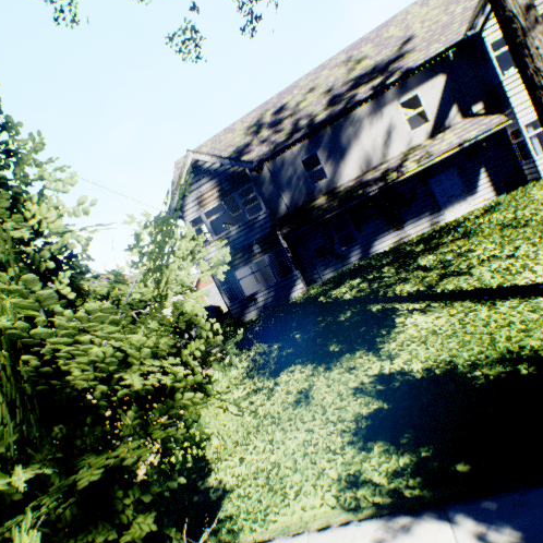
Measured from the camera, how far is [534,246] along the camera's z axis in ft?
32.5

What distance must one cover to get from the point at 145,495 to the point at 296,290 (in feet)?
53.5

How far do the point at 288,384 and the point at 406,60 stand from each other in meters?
16.4

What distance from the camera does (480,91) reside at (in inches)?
658

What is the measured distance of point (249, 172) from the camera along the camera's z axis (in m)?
18.3

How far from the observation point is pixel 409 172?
1647 centimetres

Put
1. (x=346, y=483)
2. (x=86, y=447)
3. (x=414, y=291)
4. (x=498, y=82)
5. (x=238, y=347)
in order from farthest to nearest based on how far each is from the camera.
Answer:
1. (x=498, y=82)
2. (x=238, y=347)
3. (x=414, y=291)
4. (x=346, y=483)
5. (x=86, y=447)

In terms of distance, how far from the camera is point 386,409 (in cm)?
634

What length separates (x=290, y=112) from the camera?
20.4m

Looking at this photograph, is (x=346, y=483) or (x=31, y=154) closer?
(x=31, y=154)

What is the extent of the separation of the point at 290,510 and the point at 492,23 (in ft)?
62.0

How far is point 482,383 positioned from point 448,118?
1481 cm

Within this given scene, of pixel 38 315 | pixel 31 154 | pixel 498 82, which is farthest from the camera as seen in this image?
pixel 498 82

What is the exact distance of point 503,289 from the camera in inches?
333

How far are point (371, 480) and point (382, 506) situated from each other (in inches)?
19.5

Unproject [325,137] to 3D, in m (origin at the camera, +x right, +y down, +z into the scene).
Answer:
(2.59, -6.50, 18.07)

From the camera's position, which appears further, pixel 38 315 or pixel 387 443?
pixel 387 443

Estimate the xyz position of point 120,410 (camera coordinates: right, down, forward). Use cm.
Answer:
(-109, 101, 238)

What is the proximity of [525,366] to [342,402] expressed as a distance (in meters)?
3.20

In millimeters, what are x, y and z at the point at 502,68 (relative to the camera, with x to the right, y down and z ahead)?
(13997, -12289, 23548)

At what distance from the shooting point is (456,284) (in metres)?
9.87

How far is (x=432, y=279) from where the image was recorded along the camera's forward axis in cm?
1084

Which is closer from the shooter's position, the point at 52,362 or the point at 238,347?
the point at 52,362
